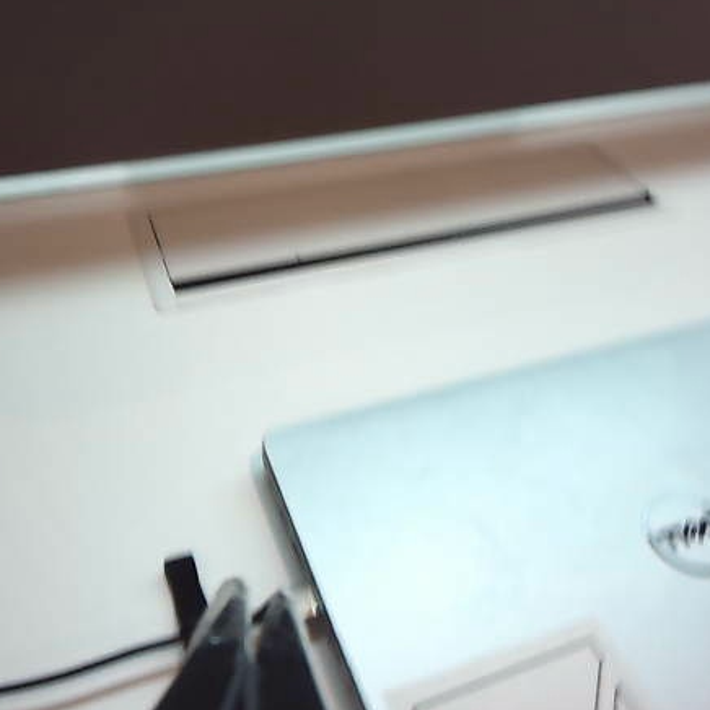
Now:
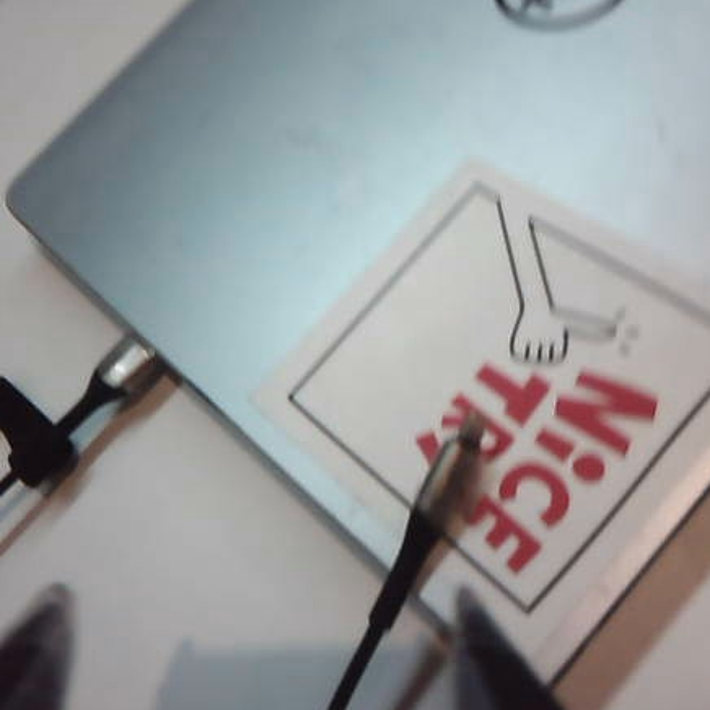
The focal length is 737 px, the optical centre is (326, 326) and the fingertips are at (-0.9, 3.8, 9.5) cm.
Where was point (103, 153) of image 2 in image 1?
[343, 450]
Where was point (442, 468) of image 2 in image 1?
out of view
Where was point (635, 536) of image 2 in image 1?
out of view
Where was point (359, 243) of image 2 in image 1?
[496, 629]
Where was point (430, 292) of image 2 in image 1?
[534, 697]
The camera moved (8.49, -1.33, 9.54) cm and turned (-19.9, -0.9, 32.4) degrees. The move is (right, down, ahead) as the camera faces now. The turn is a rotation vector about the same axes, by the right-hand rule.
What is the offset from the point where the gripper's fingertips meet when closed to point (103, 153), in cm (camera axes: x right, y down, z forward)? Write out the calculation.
In image 1: (343, 450)
Lens distortion: small
Without the rotation = (343, 450) rotated by (19.9, 0.9, -32.4) degrees = (347, 173)
Parallax in x = 347 - 103 = 244 px
Pixels from centre = 347 - 326 = 21 px
Depth = (focal length · move right - pixels from centre · move ahead) / parallax = (737 · 8.49 - 21 · 9.54) / 244 = (6257.13 - 200.34) / 244 = 6056.79 / 244 = 24.8 cm
Right of the camera = (x - centre x) · depth / focal length = (103 - 326) · 24.8 / 737 = -7.5 cm
Down from the camera = (y - centre y) · depth / focal length = (153 - 326) · 24.8 / 737 = -5.8 cm
From the fingertips = (right, down, depth) - fingertips = (-7.5, -5.8, 24.8) - (-0.9, 3.8, 9.5) = (-6.6, -9.6, 15.3) cm
Between the fingers? no
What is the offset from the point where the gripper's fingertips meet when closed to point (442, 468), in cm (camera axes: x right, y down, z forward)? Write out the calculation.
In image 1: out of view, so can't triangulate
Depth by eye ≈ 15.8 cm
Right of the camera = (x - centre x) · depth / focal length = (442 - 326) · 15.8 / 737 = 2.5 cm
Down from the camera = (y - centre y) · depth / focal length = (468 - 326) · 15.8 / 737 = 3.0 cm
From the fingertips = (right, down, depth) - fingertips = (2.5, 3.0, 15.8) - (-0.9, 3.8, 9.5) = (3.4, -0.8, 6.3) cm
Between the fingers? no
